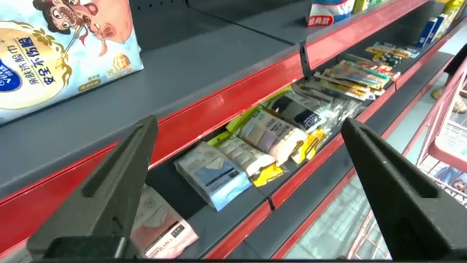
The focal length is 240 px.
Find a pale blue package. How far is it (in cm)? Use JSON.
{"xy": [214, 175], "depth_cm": 65.5}
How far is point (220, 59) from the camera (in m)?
0.332
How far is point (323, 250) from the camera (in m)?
1.041
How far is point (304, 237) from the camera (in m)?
1.071
